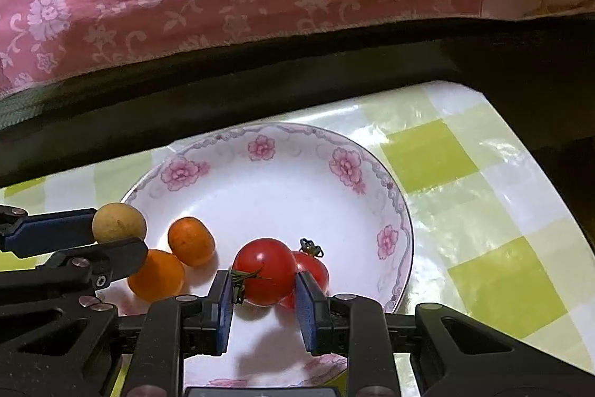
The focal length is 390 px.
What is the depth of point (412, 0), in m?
0.255
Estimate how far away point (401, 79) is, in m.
0.292
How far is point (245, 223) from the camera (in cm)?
24.3
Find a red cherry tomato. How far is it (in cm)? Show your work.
Position in the image: (265, 270)
Edge pixels: (255, 239), (278, 303)
Apparent span = √((278 - 255)² + (303 - 239)²) = 68 px
Real span ≈ 2.5 cm
Depth = focal length × real span / apparent span = 390 × 2.5 / 68 = 14.3 cm
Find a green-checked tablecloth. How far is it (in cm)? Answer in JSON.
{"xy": [489, 235], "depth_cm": 20.3}
